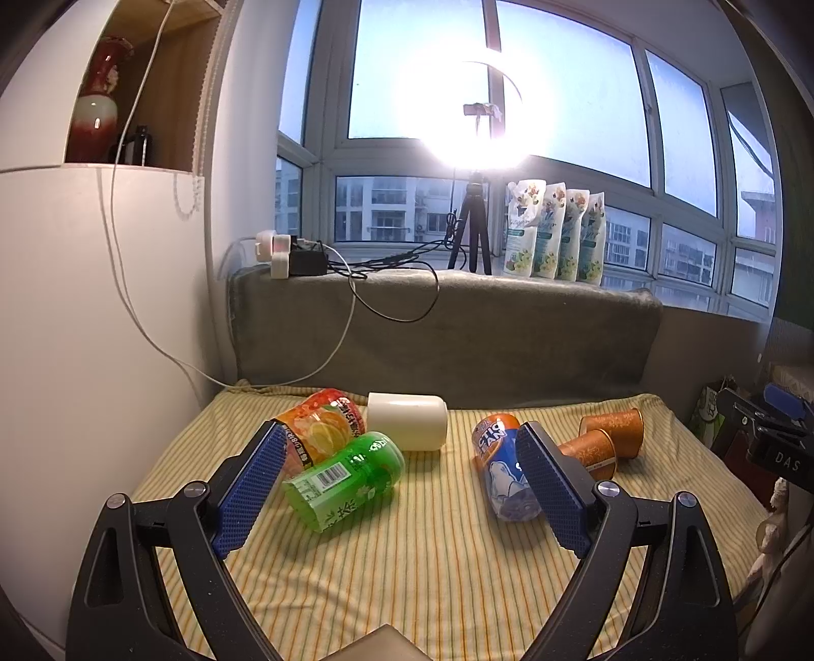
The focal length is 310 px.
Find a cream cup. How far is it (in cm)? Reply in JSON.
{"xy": [407, 421], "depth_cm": 35.5}
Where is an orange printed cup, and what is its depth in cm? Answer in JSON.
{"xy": [320, 429], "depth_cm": 31.1}
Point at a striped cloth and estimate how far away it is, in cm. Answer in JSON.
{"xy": [432, 549], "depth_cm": 24.1}
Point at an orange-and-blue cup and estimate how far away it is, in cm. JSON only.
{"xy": [500, 465], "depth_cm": 28.3}
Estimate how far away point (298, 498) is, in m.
0.242
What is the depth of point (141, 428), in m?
0.314
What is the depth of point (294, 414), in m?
0.315
